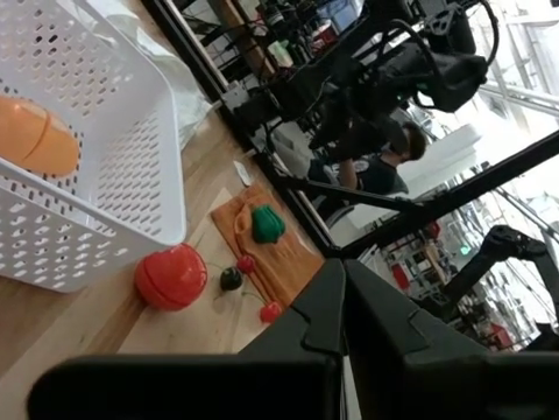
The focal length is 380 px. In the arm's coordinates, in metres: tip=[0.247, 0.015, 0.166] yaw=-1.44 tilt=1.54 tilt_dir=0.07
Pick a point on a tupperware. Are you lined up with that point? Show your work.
Tupperware: pixel (56, 200)
Spot straight below the gripper: below the picture
Error right in the picture ≈ -0.069 m
Error up in the picture ≈ 0.069 m
Picture right, in the arm's axes = (cos(yaw), sin(yaw)) = (cos(-1.44), sin(-1.44)) = (0.130, -0.991)
Picture up, in the arm's axes = (-sin(yaw), cos(yaw)) = (0.991, 0.130)
Move = error right · picture right + error up · picture up = -0.069 · (0.130, -0.991) + 0.069 · (0.991, 0.130) = (0.059, 0.077) m
New position = tip + move = (0.247, 0.015) + (0.059, 0.077) = (0.306, 0.092) m
Length of the move = √(0.059² + 0.077²) = 0.097 m
Lined up (within 0.02 m)? 0.097 ≥ 0.02, so no
